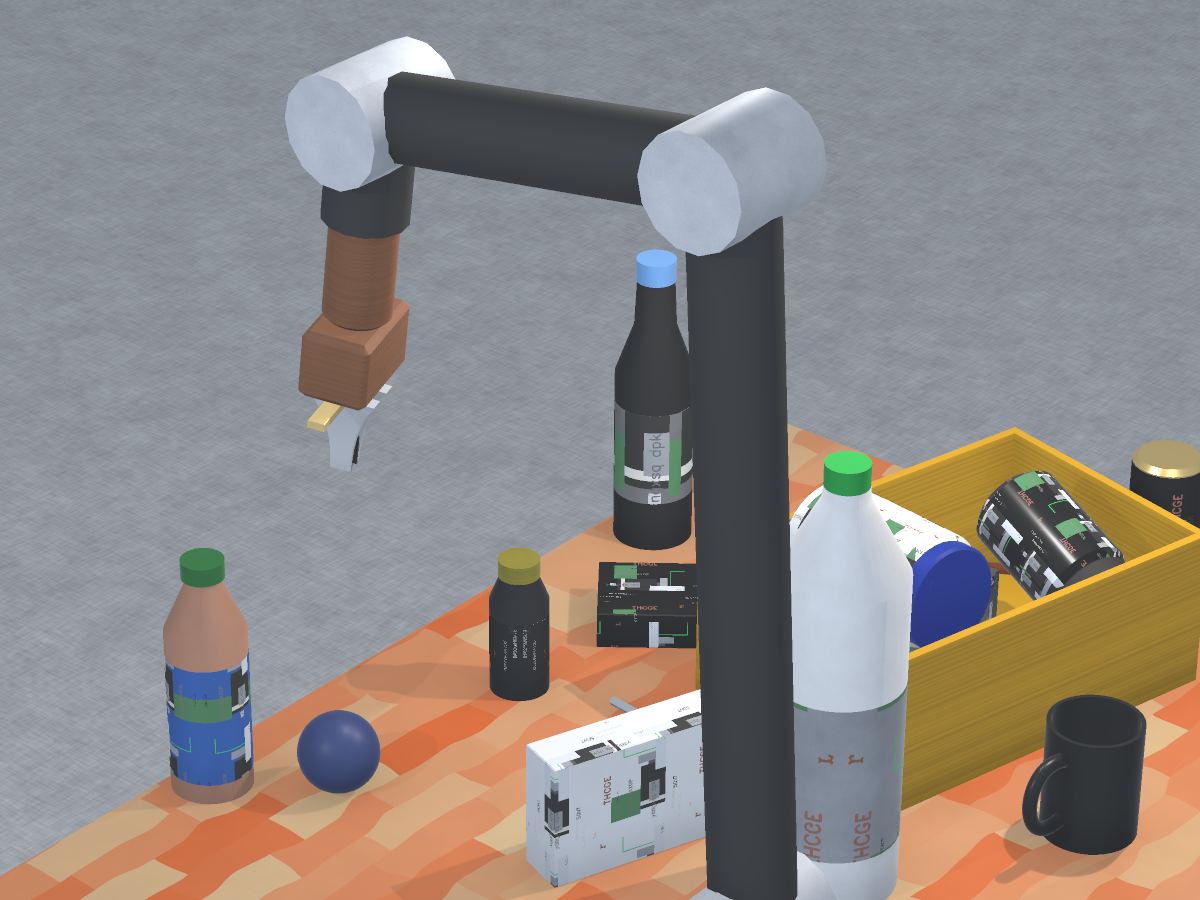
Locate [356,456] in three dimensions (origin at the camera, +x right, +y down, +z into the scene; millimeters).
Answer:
(-153, 4, 2415)

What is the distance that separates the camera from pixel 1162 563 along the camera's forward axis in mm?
2682

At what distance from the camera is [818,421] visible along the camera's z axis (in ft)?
14.913

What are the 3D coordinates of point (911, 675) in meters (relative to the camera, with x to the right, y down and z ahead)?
(0.207, 0.150, 2.560)

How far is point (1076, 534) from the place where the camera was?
2.696m

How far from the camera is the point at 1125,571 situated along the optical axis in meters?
2.660

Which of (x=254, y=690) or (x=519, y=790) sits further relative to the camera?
(x=254, y=690)

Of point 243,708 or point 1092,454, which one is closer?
point 243,708

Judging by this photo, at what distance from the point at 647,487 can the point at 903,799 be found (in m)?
0.393

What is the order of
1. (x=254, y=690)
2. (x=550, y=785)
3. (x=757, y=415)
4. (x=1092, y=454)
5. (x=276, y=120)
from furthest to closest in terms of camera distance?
1. (x=276, y=120)
2. (x=1092, y=454)
3. (x=254, y=690)
4. (x=550, y=785)
5. (x=757, y=415)

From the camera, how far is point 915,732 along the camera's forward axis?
258.6cm

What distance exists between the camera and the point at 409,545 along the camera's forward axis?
14.041 feet

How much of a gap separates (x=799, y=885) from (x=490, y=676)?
1.560ft

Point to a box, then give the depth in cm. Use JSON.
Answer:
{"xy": [615, 790], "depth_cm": 251.7}

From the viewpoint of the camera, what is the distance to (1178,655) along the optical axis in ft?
8.976

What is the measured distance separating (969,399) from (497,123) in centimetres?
246.4

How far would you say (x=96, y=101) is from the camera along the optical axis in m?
5.368

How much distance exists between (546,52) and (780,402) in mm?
3425
